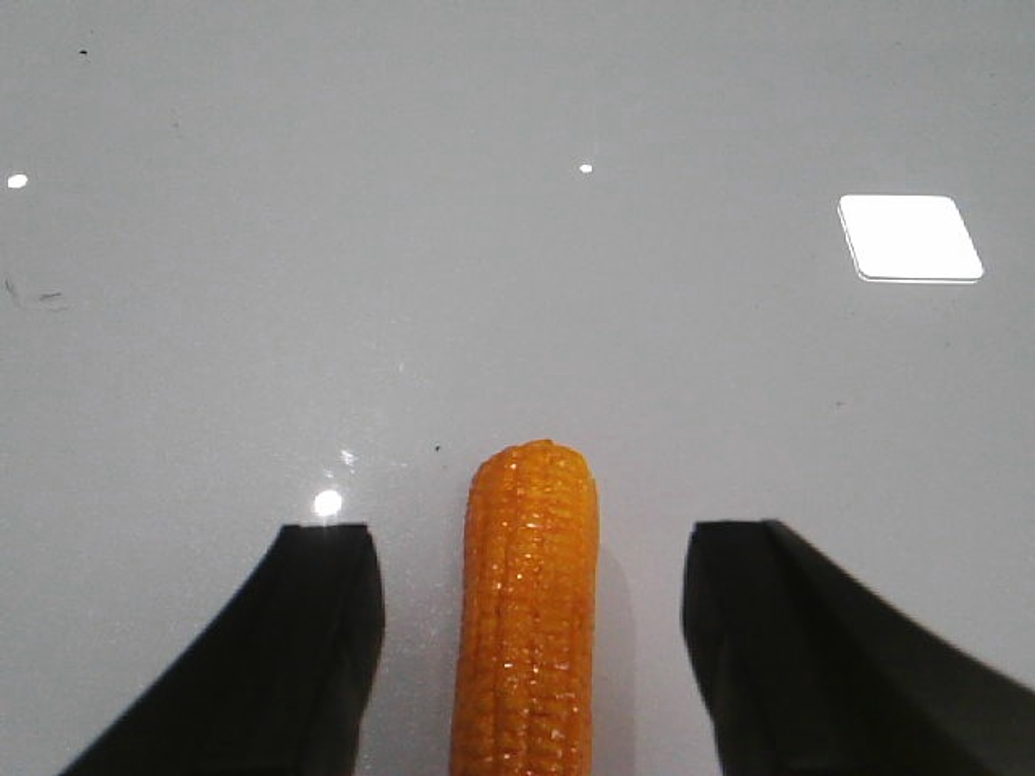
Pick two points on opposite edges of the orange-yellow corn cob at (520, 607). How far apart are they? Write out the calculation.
True size ≈ 3.8 cm
Edges: (464, 606), (592, 610)
Apparent size = sqrt((592 - 464)^2 + (610 - 606)^2) = 128 px
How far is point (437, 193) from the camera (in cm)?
41.6
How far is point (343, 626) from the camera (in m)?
0.090
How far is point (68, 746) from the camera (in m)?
0.248
